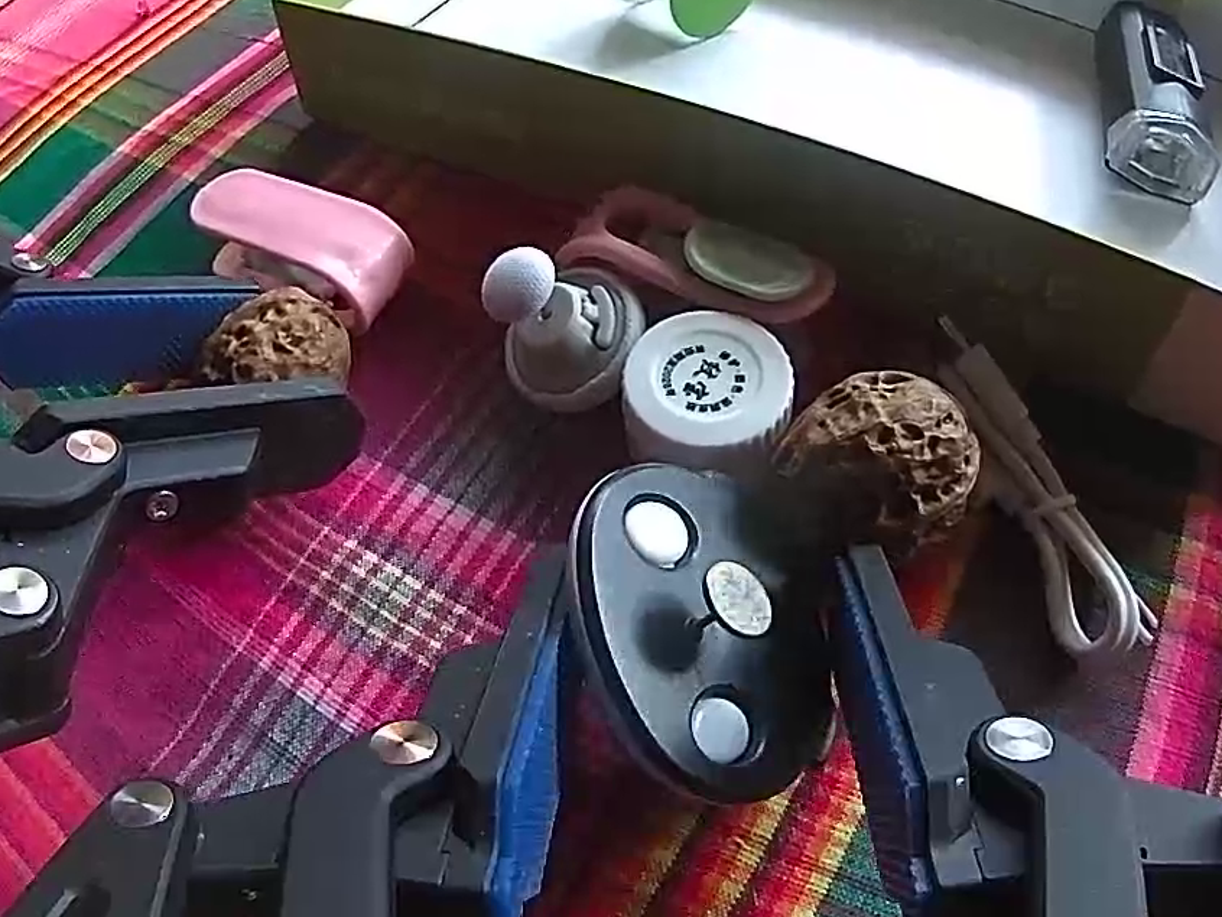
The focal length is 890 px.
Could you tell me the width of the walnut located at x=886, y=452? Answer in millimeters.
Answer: ~26 millimetres.
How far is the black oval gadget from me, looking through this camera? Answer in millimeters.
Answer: ~106 millimetres.
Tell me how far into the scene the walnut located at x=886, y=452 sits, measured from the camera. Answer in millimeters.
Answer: ~120 millimetres.
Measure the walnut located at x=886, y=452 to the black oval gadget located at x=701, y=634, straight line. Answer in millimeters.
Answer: ~36 millimetres.
